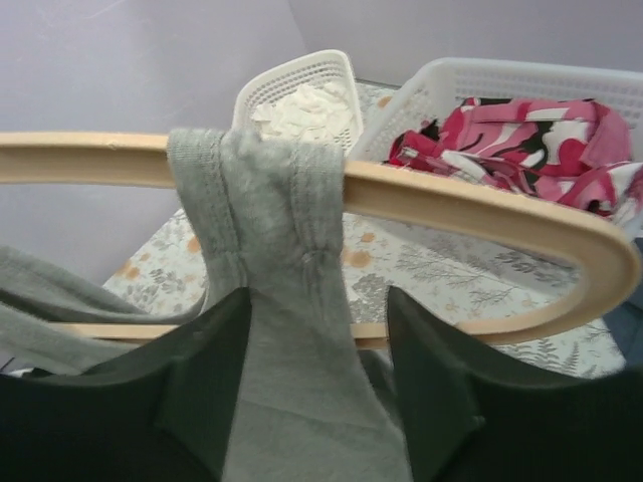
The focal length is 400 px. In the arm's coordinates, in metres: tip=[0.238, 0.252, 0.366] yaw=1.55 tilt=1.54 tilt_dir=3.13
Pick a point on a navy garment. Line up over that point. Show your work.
Navy garment: pixel (624, 321)
Going straight down, the gripper lands at: (318, 296)
Offset right in the picture ≈ 0.218 m
Offset up in the picture ≈ 0.119 m, ignoring height (the point only appears below the landing spot because of the viewpoint)
Picture right, in the arm's axes = (cos(yaw), sin(yaw)) = (cos(1.55), sin(1.55)) = (0.021, 1.000)
Picture up, in the arm's axes = (-sin(yaw), cos(yaw)) = (-1.000, 0.021)
Move = offset right × picture right + offset up × picture up = 0.218 × (0.021, 1.000) + 0.119 × (-1.000, 0.021) = (-0.114, 0.220) m
Target = tip + move = (0.238, 0.252) + (-0.114, 0.220) = (0.124, 0.472) m
Distance to move = √((-0.114)² + 0.220²) = 0.248 m
Lined up before moving (within 0.02 m)? 0.248 ≥ 0.02, so no
